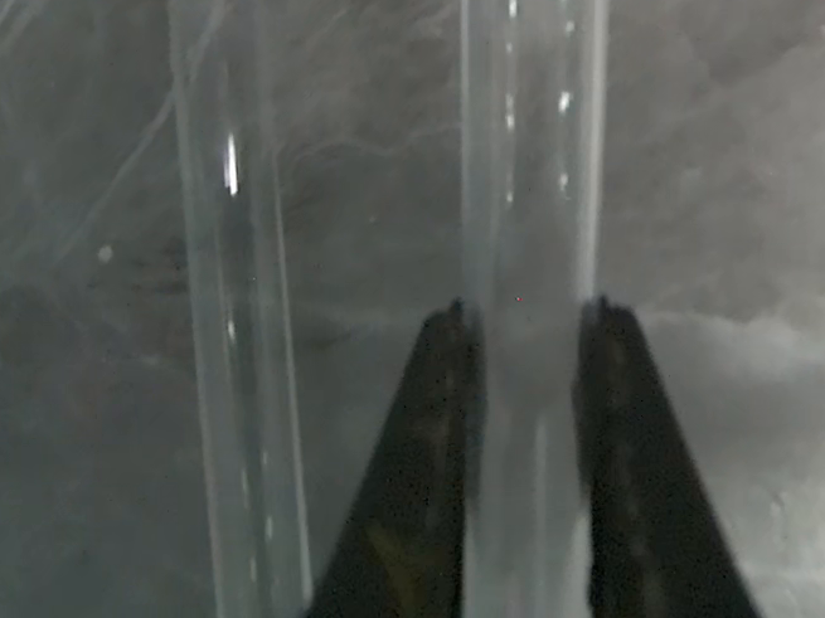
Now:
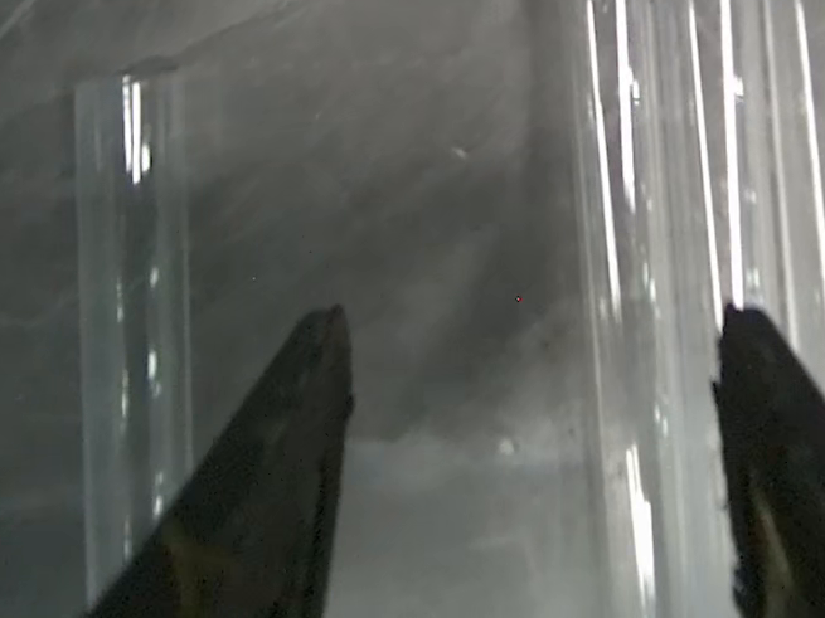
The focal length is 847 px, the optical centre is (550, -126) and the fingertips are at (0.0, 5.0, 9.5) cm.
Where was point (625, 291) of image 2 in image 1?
out of view
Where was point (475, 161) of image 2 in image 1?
out of view
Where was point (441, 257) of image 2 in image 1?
[806, 141]
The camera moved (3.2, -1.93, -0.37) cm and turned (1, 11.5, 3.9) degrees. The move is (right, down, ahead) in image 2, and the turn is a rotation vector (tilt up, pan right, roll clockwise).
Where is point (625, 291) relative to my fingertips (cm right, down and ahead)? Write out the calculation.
Match in image 1: out of view, so can't triangulate
Depth by eye ≈ 13.0 cm
Right of the camera ≈ 1.2 cm
Down from the camera ≈ 6.0 cm
From the fingertips = (right, down, depth) - fingertips = (1.2, 6.0, 13.0) - (0.0, 5.0, 9.5) = (1.2, 1.0, 3.5) cm
Between the fingers? no
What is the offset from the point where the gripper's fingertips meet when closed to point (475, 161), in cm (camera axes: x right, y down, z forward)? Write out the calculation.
Match in image 1: out of view, so can't triangulate
Depth by eye ≈ 13.3 cm
Right of the camera ≈ -1.2 cm
Down from the camera ≈ 4.2 cm
From the fingertips = (right, down, depth) - fingertips = (-1.2, 4.2, 13.3) - (0.0, 5.0, 9.5) = (-1.2, -0.8, 3.8) cm
Between the fingers? no
